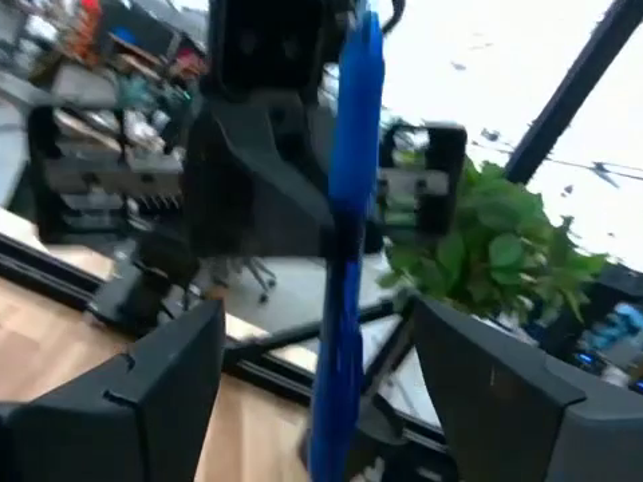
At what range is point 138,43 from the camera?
4.693 metres

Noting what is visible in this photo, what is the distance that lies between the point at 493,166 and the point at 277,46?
13.80 inches

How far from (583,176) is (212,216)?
198.78 inches

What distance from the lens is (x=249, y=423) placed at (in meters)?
0.568

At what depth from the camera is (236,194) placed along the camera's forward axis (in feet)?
0.524

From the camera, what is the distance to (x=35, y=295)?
551 millimetres

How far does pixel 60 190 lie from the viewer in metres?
0.165

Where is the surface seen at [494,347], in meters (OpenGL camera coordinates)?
(0.031, -0.019, -0.079)

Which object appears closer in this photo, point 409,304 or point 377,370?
point 409,304

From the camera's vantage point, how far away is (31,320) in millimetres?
504

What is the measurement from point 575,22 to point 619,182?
157.0 cm

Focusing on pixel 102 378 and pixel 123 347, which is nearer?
pixel 102 378

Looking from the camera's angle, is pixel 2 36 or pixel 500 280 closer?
pixel 500 280

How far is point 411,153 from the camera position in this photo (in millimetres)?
206

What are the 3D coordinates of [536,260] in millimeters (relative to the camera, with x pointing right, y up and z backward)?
(198, -18, -417)

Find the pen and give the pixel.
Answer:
[346,255]

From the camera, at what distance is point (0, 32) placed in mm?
4625
